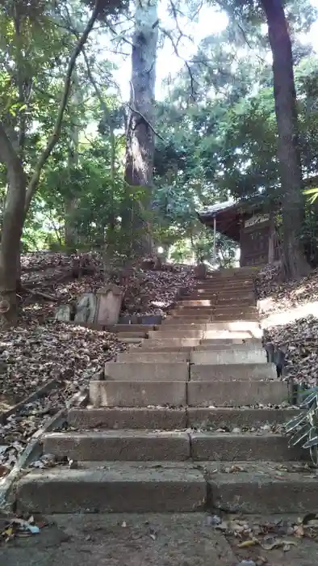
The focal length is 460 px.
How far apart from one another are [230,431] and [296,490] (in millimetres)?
874

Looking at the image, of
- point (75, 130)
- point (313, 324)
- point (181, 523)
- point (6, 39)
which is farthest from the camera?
point (75, 130)

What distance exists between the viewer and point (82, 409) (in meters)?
3.65

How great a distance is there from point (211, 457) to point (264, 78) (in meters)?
16.9

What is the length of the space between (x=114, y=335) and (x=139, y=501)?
17.0 ft

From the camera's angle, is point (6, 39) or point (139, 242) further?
point (139, 242)

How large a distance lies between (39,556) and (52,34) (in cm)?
849

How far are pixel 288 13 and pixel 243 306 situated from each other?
9.06 m

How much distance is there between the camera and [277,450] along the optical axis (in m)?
3.14

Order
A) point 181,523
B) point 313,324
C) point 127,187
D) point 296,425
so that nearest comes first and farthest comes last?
point 181,523 → point 296,425 → point 313,324 → point 127,187

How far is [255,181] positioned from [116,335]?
221 inches

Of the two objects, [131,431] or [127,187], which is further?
[127,187]

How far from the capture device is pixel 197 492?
2.63 metres

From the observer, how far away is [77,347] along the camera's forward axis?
6.52 metres

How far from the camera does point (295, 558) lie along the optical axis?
2111mm

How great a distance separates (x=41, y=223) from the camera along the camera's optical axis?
1484cm

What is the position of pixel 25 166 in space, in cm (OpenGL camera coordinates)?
(-296, 258, -1020)

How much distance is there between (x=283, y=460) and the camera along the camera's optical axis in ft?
10.3

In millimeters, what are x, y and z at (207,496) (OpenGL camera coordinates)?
(279, -1221, -2633)

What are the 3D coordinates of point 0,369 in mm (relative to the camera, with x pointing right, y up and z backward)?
(-1707, -925, -4953)

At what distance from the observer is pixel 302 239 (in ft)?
31.9

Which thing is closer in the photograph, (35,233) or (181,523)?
(181,523)

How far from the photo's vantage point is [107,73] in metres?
11.3
